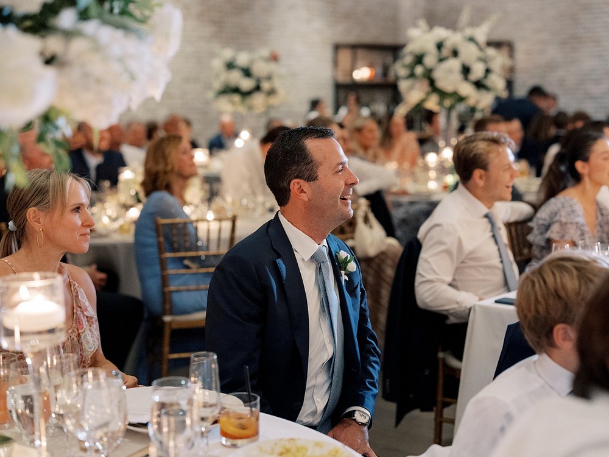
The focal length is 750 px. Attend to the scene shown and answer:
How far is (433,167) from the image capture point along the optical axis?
24.4 ft

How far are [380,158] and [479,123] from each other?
2029mm

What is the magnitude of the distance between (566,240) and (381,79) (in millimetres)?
9682

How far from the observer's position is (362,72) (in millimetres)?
12594

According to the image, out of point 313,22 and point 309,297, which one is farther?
point 313,22

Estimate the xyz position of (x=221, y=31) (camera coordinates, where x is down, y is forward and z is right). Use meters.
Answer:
(-2.93, 11.14, -1.23)

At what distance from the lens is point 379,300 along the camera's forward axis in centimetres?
482

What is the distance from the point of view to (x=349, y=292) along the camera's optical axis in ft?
7.84

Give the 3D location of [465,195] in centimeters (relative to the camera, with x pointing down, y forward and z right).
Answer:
(-15, 339, 73)

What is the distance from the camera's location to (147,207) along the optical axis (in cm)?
422

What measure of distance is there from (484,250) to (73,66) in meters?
2.44

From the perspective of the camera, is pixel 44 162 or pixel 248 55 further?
pixel 248 55

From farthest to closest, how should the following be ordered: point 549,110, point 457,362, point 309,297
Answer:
point 549,110, point 457,362, point 309,297

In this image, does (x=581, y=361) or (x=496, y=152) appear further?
(x=496, y=152)

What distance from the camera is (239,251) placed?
223 centimetres

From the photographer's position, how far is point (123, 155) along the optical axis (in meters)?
7.82

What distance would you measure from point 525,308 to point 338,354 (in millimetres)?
762

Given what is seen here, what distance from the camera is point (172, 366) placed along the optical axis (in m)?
4.85

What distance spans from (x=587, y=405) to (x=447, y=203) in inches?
94.2

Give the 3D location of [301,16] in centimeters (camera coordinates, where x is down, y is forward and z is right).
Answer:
(-340, 1200, -5)

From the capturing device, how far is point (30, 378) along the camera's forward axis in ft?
5.30

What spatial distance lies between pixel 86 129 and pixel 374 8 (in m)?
7.52

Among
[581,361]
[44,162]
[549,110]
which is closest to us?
[581,361]
